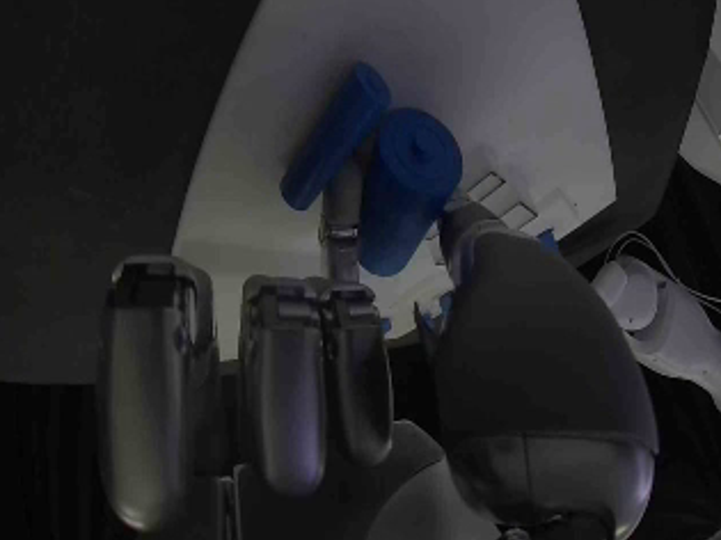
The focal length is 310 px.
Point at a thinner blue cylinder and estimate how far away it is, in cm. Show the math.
Location: (333, 140)
Opposite edges: (287, 203), (378, 74)
Apparent size = √((378 - 287)² + (203 - 74)²) = 158 px
Real size ≈ 5.0 cm
Depth = focal length · real size / apparent size = 310 · 5.0 / 158 = 9.8 cm
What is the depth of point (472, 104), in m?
0.121
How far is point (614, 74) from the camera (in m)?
0.131
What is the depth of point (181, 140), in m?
0.092
